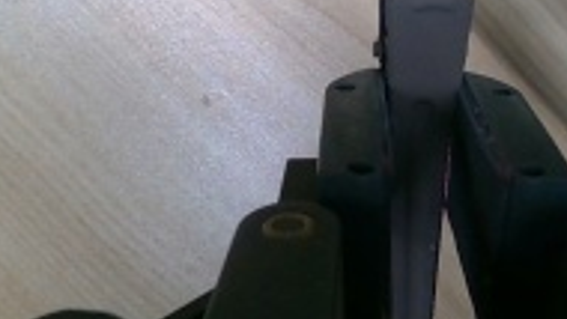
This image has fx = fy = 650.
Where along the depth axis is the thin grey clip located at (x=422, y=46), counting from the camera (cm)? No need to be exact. approximately 9 centimetres
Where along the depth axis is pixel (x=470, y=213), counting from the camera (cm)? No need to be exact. approximately 9 centimetres
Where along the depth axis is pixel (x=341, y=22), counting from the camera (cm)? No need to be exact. approximately 14 centimetres
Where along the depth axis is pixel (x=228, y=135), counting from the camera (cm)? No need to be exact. approximately 15 centimetres
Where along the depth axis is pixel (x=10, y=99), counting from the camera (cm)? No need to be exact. approximately 15 centimetres
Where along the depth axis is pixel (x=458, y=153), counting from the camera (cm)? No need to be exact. approximately 9 centimetres
